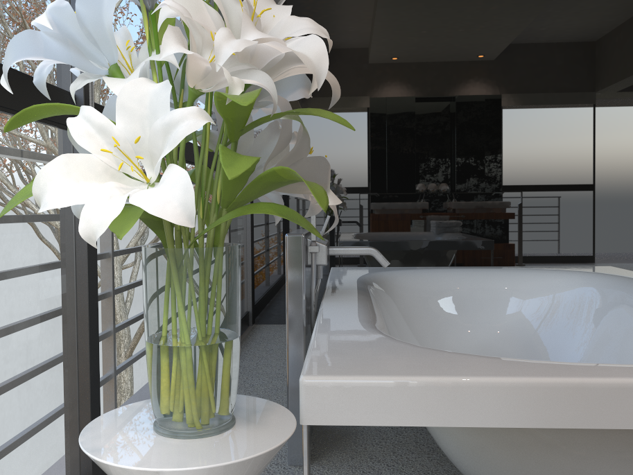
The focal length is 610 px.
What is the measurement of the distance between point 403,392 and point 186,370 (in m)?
0.40

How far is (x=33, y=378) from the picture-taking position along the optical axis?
6.37ft

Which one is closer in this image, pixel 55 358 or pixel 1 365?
pixel 1 365

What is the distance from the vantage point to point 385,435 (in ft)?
7.05

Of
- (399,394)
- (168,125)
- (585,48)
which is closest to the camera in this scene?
(168,125)

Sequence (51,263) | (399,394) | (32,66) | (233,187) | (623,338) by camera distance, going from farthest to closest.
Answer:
1. (32,66)
2. (51,263)
3. (623,338)
4. (399,394)
5. (233,187)

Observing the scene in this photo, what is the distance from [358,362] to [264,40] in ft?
2.05

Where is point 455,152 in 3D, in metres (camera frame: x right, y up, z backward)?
(0.93, 0.56, -4.10)

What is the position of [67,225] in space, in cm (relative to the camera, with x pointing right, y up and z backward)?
(-137, 6, -336)

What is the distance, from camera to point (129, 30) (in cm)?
275

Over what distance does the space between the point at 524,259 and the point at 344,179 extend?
130 centimetres

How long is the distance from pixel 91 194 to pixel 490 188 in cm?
369

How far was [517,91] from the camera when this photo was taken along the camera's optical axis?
4.06 m

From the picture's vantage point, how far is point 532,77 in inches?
159

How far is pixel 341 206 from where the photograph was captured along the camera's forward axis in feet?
13.6

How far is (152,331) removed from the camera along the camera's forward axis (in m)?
0.84

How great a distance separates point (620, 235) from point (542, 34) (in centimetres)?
141

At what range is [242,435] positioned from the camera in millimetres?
855

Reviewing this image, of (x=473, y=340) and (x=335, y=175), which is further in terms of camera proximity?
(x=335, y=175)

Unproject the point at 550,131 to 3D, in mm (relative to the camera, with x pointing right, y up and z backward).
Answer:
(1542, 699, -4059)

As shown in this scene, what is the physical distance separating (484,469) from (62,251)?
2565 millimetres

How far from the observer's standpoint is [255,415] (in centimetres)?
94

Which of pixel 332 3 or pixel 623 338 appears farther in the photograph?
pixel 332 3
